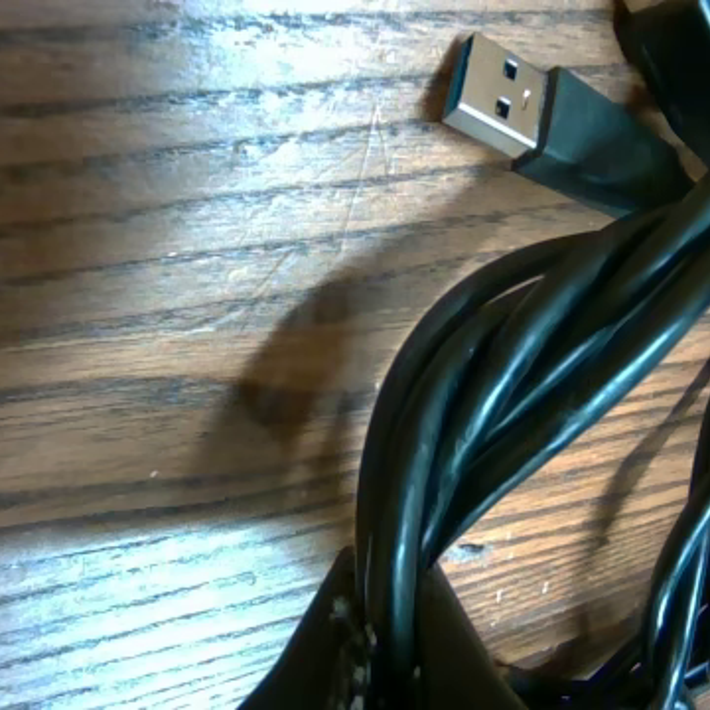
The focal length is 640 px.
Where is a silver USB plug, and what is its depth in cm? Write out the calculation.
Location: (497, 81)
Edge pixels: (479, 138), (517, 60)
Size in the image = sqrt((517 - 479)**2 + (138 - 60)**2) = 87 px
True size ~ 1.2 cm
Depth = focal length * true size / size in the image = 640 * 1.2 / 87 = 8.8 cm
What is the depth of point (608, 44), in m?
0.10
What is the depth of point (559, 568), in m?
0.14
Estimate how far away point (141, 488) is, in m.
0.09
